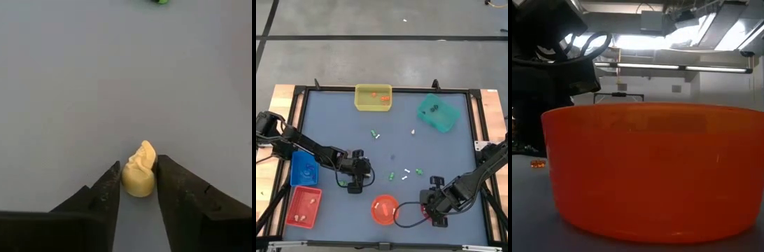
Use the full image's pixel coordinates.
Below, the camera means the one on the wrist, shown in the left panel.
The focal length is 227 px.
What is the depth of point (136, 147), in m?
0.113
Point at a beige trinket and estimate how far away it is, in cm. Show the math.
Position in the image: (139, 173)
Endpoints: (137, 197), (140, 146)
Size in pixels = √((140 - 137)² + (197 - 146)²) = 51 px
Physical size ≈ 2.3 cm
Distance = focal length × physical size / size in pixels = 227 × 2.3 / 51 = 10.2 cm
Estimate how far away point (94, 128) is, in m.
0.115
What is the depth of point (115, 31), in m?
0.129
